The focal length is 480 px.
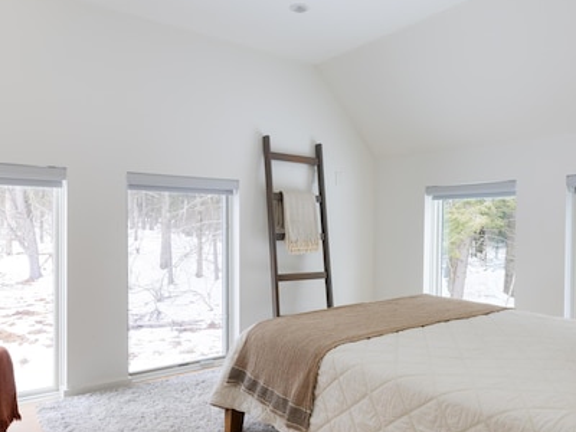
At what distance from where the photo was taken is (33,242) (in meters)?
3.01

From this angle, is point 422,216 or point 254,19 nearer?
point 254,19

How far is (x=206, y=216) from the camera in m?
3.61

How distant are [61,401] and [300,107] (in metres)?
2.68

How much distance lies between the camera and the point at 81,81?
306cm

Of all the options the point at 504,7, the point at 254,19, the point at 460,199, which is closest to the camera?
the point at 504,7

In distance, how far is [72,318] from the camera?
3.00 m

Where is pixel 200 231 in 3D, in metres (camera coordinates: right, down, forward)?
(-0.63, 0.12, 3.59)

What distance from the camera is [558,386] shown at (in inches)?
53.4

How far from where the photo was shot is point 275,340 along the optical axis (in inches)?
81.2

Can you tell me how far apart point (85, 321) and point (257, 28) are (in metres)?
2.20

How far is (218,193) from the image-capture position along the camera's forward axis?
3.64 meters

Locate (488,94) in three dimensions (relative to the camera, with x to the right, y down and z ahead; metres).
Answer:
(1.38, -0.83, 3.24)

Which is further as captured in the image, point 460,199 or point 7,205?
point 460,199

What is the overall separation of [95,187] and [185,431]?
158 cm

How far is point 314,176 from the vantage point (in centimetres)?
408

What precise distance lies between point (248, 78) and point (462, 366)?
9.17 feet

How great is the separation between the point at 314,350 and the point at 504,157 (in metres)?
2.40

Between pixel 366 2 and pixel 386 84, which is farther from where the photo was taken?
pixel 386 84

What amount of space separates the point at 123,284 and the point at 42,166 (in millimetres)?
852

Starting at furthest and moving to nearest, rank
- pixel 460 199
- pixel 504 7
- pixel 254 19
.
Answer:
1. pixel 460 199
2. pixel 254 19
3. pixel 504 7

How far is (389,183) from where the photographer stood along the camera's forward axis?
14.3 ft

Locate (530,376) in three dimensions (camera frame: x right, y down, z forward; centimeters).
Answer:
(77, 51, 146)
